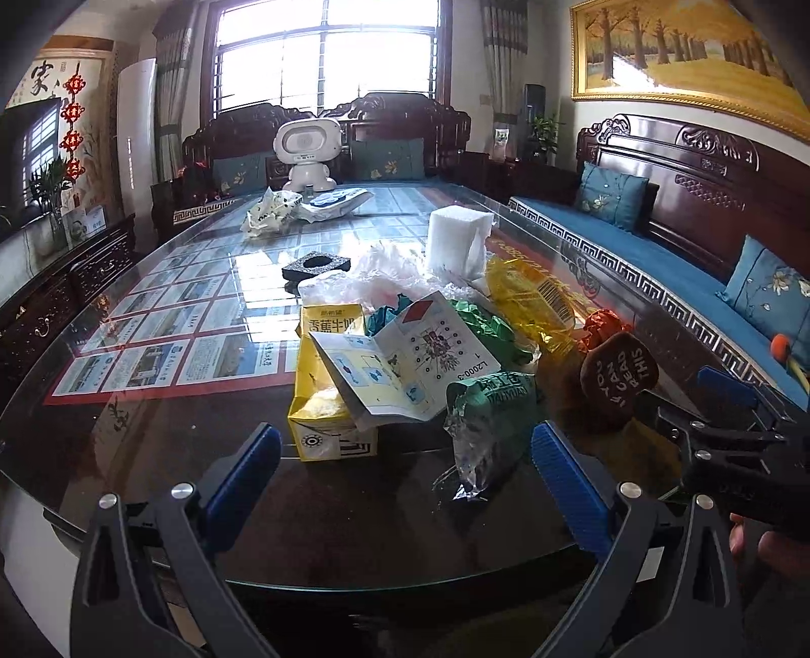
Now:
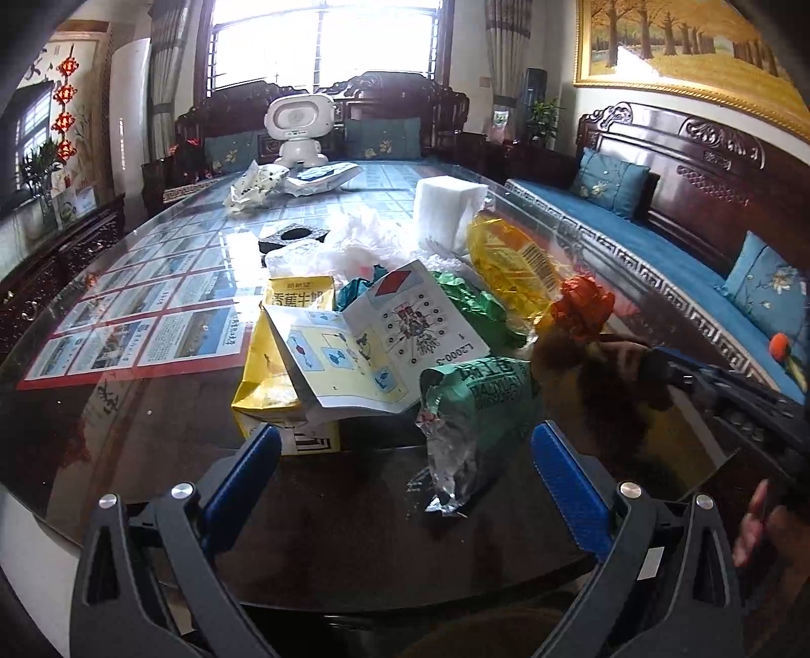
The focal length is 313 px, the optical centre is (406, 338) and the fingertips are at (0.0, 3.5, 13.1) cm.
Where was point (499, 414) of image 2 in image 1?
[510, 418]
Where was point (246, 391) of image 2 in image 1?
[299, 404]
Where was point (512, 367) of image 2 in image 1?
[520, 380]
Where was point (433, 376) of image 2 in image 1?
[458, 388]
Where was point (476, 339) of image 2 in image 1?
[489, 357]
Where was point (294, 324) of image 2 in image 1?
[337, 347]
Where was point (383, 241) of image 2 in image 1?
[404, 271]
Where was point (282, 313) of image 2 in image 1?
[325, 338]
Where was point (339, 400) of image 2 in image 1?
[382, 409]
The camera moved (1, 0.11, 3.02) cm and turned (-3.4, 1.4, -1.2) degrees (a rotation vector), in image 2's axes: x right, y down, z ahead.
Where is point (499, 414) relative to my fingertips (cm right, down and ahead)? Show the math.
In image 1: (510, 418)
Lens distortion: too large to triangulate
Estimated depth ≈ 11.7 cm
Right of the camera ≈ 3.7 cm
Down from the camera ≈ 3.0 cm
Offset = (right, down, depth) − fingertips = (3.7, 3.0, 11.7) − (0.0, 3.5, 13.1) = (3.7, -0.5, -1.4) cm
Between the fingers? maybe
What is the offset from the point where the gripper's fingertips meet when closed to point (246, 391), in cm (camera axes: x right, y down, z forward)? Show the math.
In image 1: (299, 404)
Lens distortion: too large to triangulate
Estimated depth ≈ 12.4 cm
Right of the camera ≈ -7.1 cm
Down from the camera ≈ 2.3 cm
Offset = (right, down, depth) − fingertips = (-7.1, 2.3, 12.4) − (0.0, 3.5, 13.1) = (-7.1, -1.2, -0.7) cm
Between the fingers? no
